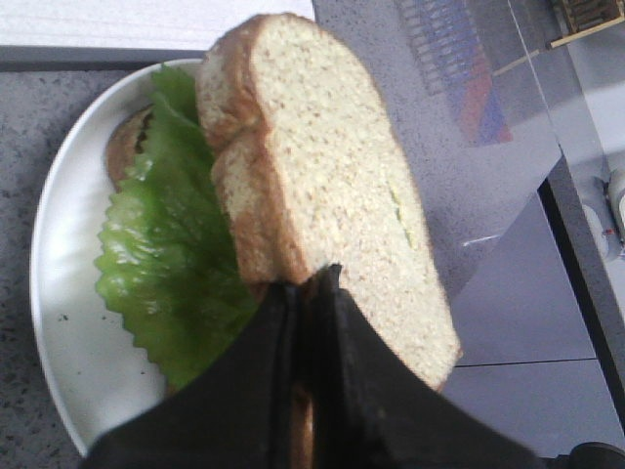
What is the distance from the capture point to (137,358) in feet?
0.523

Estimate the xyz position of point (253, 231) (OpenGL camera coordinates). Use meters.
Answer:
(-0.016, -0.005, -0.124)

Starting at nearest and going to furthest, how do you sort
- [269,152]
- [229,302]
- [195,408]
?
[195,408] → [269,152] → [229,302]

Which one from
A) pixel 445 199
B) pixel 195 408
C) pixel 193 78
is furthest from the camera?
pixel 445 199

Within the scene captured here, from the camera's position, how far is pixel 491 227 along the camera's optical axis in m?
0.472

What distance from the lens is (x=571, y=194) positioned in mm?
815

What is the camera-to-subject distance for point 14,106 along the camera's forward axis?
0.155 metres

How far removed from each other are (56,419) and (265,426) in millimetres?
110

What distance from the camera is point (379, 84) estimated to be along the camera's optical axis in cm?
36.1

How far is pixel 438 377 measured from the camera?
179 mm

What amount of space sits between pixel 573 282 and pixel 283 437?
2.889ft

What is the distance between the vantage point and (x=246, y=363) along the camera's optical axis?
3.23 inches

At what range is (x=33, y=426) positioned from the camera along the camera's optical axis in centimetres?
13.6

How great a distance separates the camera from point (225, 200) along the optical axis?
12.9cm

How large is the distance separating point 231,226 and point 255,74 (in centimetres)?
4.1

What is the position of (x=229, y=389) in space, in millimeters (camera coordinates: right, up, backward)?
(-13, -27, -73)

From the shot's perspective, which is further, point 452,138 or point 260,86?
point 452,138

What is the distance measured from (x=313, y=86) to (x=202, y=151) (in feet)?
0.160

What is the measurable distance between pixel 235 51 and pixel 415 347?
0.115 m

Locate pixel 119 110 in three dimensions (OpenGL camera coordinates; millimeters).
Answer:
(-68, 36, -168)

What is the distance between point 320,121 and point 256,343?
3.19 inches

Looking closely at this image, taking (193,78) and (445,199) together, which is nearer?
(193,78)
